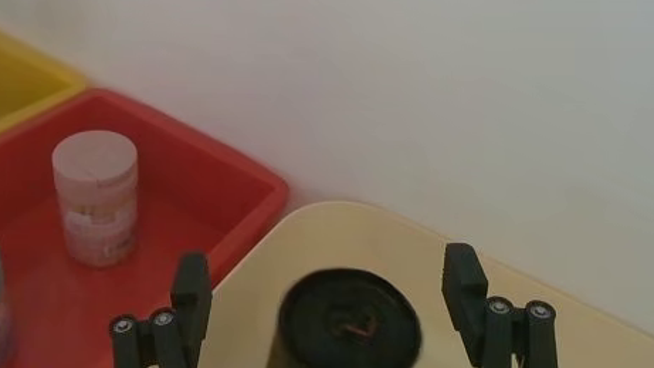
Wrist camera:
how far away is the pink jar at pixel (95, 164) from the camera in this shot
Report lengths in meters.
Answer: I'd say 0.329 m.
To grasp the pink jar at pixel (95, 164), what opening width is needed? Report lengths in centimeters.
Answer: I'd put it at 4.5 cm.
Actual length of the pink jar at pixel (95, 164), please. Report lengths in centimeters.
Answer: I'd put the pink jar at pixel (95, 164) at 8.8 cm.
